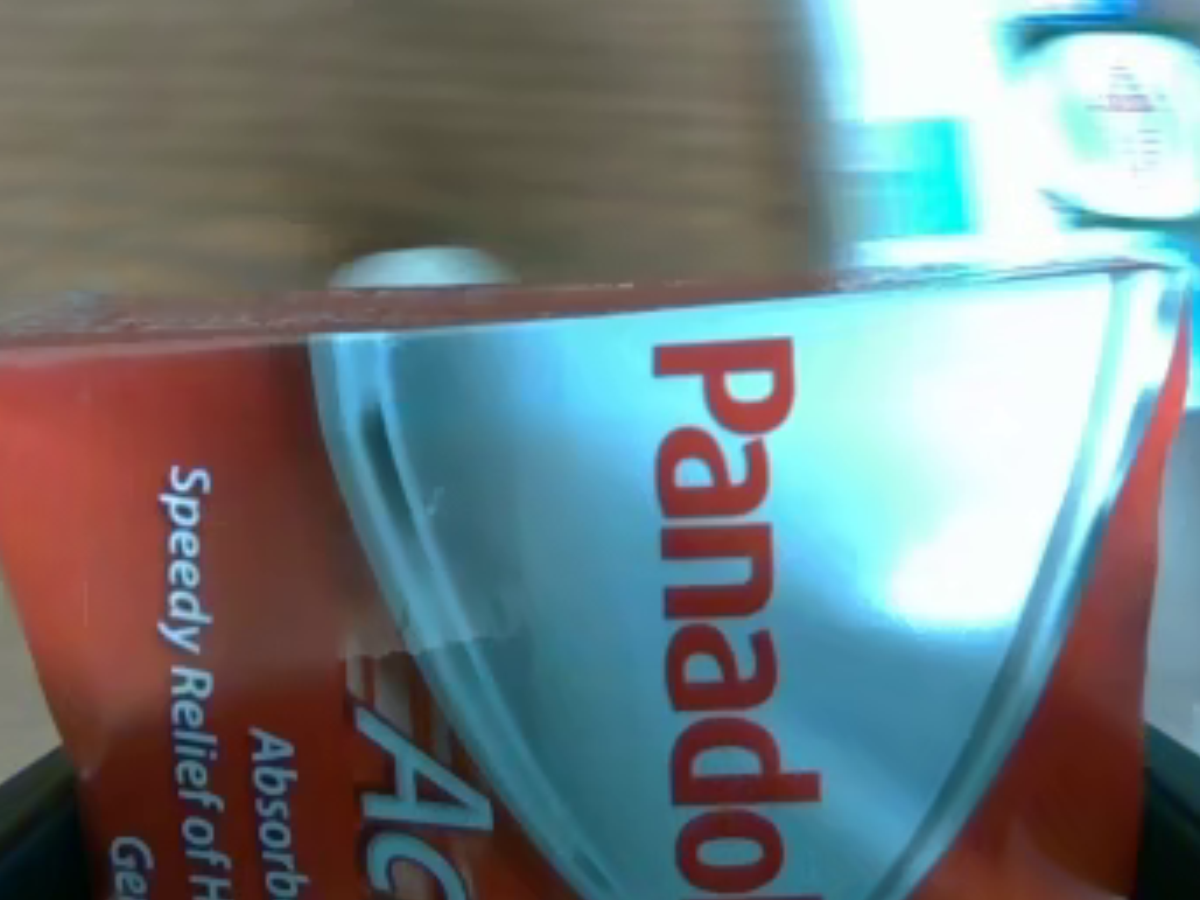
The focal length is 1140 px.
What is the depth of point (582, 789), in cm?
6.8
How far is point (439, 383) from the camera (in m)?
0.065
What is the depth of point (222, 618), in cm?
6.8
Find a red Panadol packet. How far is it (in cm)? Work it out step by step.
Position in the image: (582, 607)
Edge pixels: (38, 667), (1146, 621)
Span in the image = √((1146 − 38)² + (667 − 621)²) = 1109 px
Actual span ≈ 6.8 cm
Depth = focal length × actual span ÷ span in the image = 1140 × 6.8 ÷ 1109 = 7.0 cm
